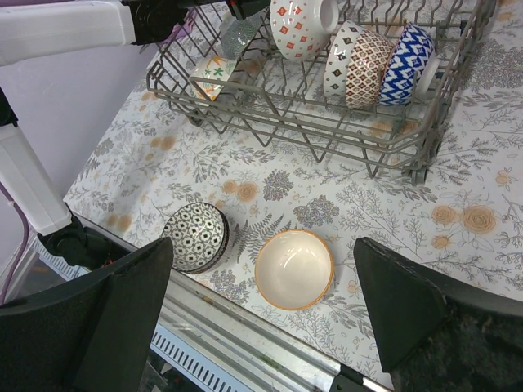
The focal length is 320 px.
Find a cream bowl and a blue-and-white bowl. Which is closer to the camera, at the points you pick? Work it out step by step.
Cream bowl: pixel (295, 263), depth ≈ 46.9 cm
Blue-and-white bowl: pixel (414, 48), depth ≈ 40.5 cm
Compare the depths: 40.5 < 46.9
Answer: blue-and-white bowl
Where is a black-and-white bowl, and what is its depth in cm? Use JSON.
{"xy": [197, 229], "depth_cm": 51.3}
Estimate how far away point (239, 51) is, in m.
0.617
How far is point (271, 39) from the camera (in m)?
0.676
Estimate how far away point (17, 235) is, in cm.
79.3
